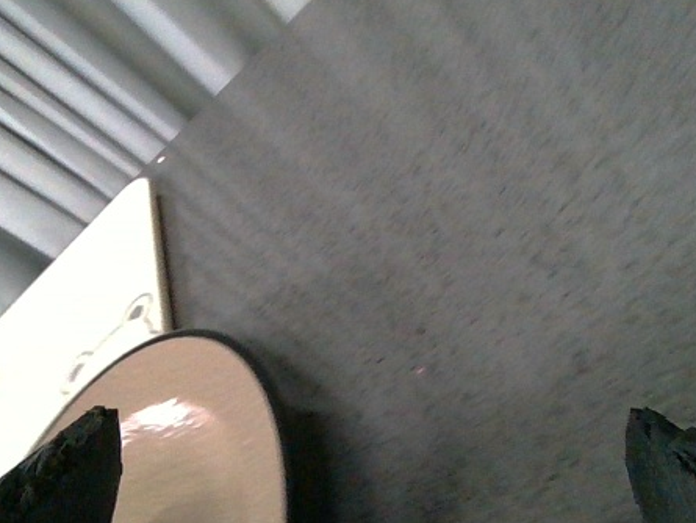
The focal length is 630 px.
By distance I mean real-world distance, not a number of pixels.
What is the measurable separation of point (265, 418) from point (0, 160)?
1.527 feet

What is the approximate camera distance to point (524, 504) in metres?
0.197

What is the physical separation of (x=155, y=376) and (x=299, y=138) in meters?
0.218

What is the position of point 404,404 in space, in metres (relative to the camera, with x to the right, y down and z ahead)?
(0.022, 0.058, 0.251)

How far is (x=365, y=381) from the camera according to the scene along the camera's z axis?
0.891ft

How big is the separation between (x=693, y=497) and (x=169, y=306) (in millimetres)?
383

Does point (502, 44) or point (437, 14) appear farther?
point (437, 14)

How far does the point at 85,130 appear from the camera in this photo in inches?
22.23

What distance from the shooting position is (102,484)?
0.090 meters

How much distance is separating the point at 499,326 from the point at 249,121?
348 mm

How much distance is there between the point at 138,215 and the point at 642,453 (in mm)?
514

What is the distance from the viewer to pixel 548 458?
201 mm

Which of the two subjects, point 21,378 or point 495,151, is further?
point 21,378

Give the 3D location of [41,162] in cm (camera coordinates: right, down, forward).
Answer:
(-29.0, -9.4, 57.3)

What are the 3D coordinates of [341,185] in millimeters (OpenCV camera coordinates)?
(-4, -45, 374)

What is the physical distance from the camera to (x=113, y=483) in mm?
96

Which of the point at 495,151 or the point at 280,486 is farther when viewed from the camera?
the point at 495,151

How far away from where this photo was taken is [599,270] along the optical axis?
0.229 metres

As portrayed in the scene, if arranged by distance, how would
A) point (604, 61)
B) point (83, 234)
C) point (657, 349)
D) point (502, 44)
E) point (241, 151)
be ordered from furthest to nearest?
point (83, 234), point (241, 151), point (502, 44), point (604, 61), point (657, 349)

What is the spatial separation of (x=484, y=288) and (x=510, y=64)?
0.452ft

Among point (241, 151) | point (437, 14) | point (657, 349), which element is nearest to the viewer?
point (657, 349)

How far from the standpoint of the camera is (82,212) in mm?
611

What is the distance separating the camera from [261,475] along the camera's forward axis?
0.224m
